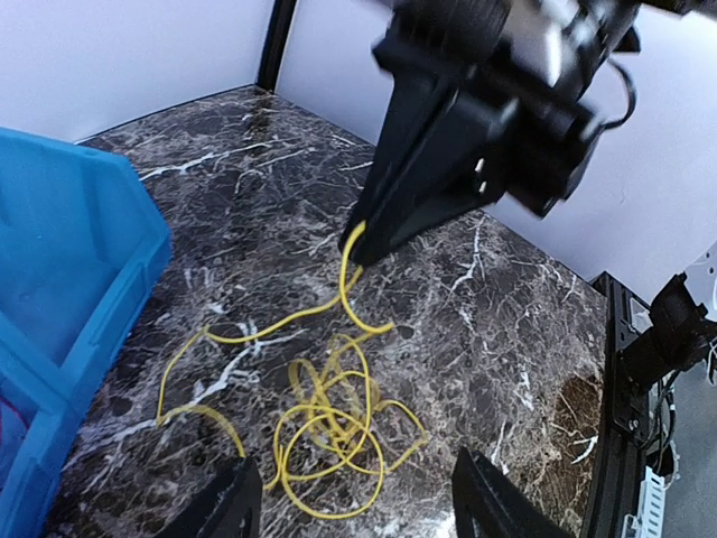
Input: Estimate the camera's range to the point at (492, 328). (Unit: inches) Answer in a sentence.
Output: I'd say 15.1 inches.
Input: What is the depth value of the point at (70, 324), in inches? Tell me briefly.
Output: About 9.7 inches.
Input: depth from camera for the point at (233, 28)
(Unit: inches) Tell me briefly.
Output: 21.6 inches from the camera.
Input: Of the point at (78, 82) and the point at (323, 504), which one is farther from the camera? Answer in a sentence.
Output: The point at (78, 82) sits farther back.
Input: Between the point at (70, 324) and the point at (436, 239), how far is it, in inches? Tell me briefly.
Output: ~15.7 inches
Input: Which is more close to camera, the point at (493, 151) or the point at (436, 239)? Tell me briefly.
Output: The point at (493, 151), by the look of it.
Input: dist the point at (493, 151) to the point at (78, 82), in inches? Answer in a sentence.
Output: It's about 20.2 inches.
